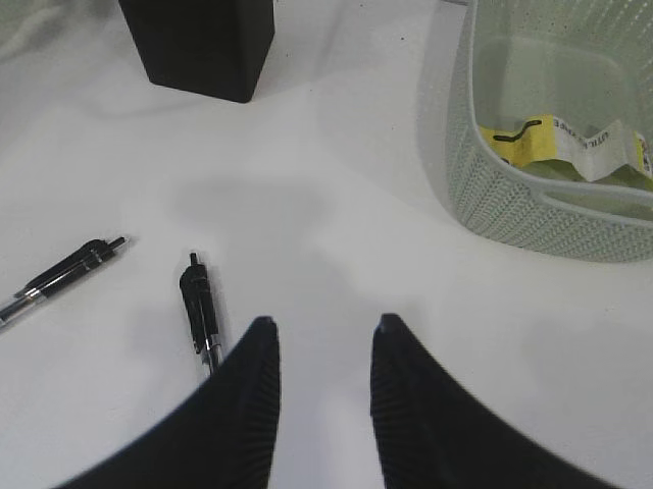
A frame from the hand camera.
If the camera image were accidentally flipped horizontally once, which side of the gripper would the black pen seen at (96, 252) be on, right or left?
Right.
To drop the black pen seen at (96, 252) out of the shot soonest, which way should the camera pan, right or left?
Right.
